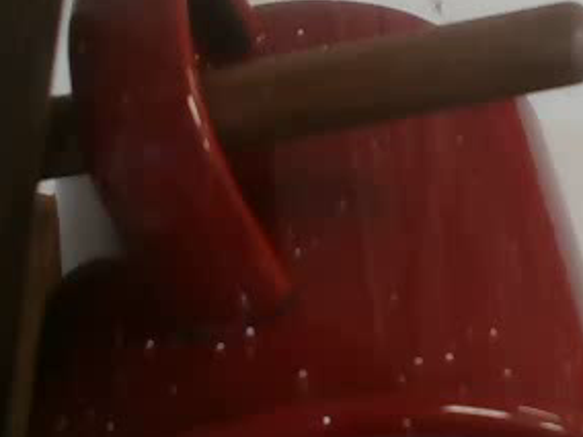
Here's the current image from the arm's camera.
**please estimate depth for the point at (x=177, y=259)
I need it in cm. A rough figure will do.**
13 centimeters

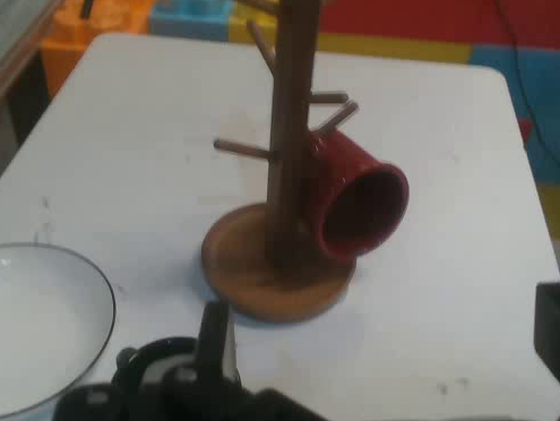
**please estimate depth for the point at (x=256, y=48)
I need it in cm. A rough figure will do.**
98 centimeters

